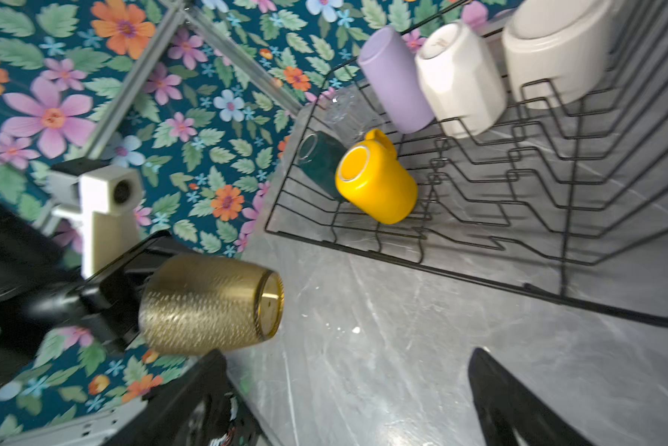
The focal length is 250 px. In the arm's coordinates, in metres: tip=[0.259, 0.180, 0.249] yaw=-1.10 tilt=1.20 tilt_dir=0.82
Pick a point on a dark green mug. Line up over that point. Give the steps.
Dark green mug: pixel (320, 163)
Going straight down, the gripper lands at: (505, 390)
Offset right in the picture ~ -0.135 m
Offset up in the picture ~ 0.277 m
Picture right, in the arm's axes = (cos(yaw), sin(yaw)) = (cos(-1.10), sin(-1.10)) = (0.454, -0.891)
Picture up, in the arm's axes = (-sin(yaw), cos(yaw)) = (0.891, 0.454)
Move = offset right * picture right + offset up * picture up = -0.135 * (0.454, -0.891) + 0.277 * (0.891, 0.454) = (0.186, 0.246) m
Target = tip + move = (0.259, 0.180) + (0.186, 0.246) = (0.445, 0.426) m
Length of the move = sqrt(0.186**2 + 0.246**2) = 0.308 m
Already lined up (within 0.02 m)? 0.308 >= 0.02, so no
